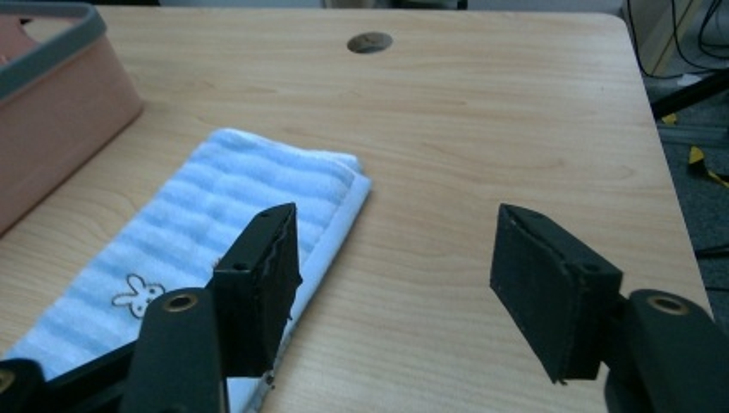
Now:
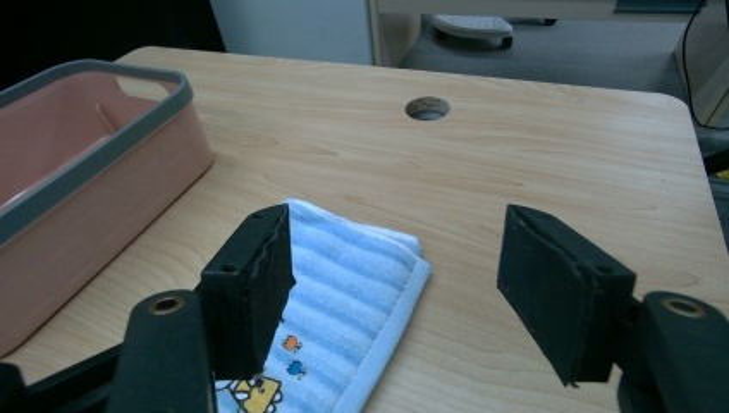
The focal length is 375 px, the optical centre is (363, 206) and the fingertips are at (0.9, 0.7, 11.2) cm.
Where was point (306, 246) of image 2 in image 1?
[239, 172]
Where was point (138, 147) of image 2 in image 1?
[41, 81]
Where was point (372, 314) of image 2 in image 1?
[308, 228]
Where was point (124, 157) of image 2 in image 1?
[24, 91]
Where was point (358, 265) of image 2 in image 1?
[293, 186]
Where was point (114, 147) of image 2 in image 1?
[9, 77]
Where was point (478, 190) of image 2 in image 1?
[421, 111]
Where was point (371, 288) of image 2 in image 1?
[308, 205]
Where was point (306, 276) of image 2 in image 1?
[239, 200]
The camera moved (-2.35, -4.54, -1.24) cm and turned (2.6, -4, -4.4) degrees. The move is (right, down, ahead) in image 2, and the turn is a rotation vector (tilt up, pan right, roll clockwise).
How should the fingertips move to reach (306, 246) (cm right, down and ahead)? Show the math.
In image 1: (239, 172)
Lens distortion: small
Without the rotation = (239, 172) rotated by (-2.6, 4, 4.4) degrees = (270, 181)
Parallax in y = 181 - 246 = -65 px
Pixels from centre = 181 - 206 = -25 px
Depth = (focal length * move down - pixels from centre * move ahead) / parallax = (375 * (-4.54) - (-25) * (-1.24)) / (-65) = (-1702.5 - 31) / (-65) = -1733.5 / (-65) = 26.7 cm
Right of the camera = (x - centre x) * depth / focal length = (306 - 363) * 26.7 / 375 = -4.1 cm
Down from the camera = (y - centre y) * depth / focal length = (246 - 206) * 26.7 / 375 = 2.8 cm
From the fingertips = (right, down, depth) - fingertips = (-4.1, 2.8, 26.7) - (0.9, 0.7, 11.2) = (-5.0, 2.1, 15.5) cm
Between the fingers? no
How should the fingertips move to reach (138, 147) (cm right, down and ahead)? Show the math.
In image 1: (41, 81)
Lens distortion: small
Without the rotation = (41, 81) rotated by (-2.6, 4, 4.4) degrees = (97, 84)
Parallax in y = 84 - 147 = -63 px
Pixels from centre = 84 - 206 = -122 px
Depth = (focal length * move down - pixels from centre * move ahead) / parallax = (375 * (-4.54) - (-122) * (-1.24)) / (-63) = (-1702.5 - 151.28) / (-63) = -1853.78 / (-63) = 29.4 cm
Right of the camera ~ -17.8 cm
Down from the camera ~ -4.7 cm
From the fingertips = (right, down, depth) - fingertips = (-17.8, -4.7, 29.4) - (0.9, 0.7, 11.2) = (-18.7, -5.4, 18.2) cm
Between the fingers? no
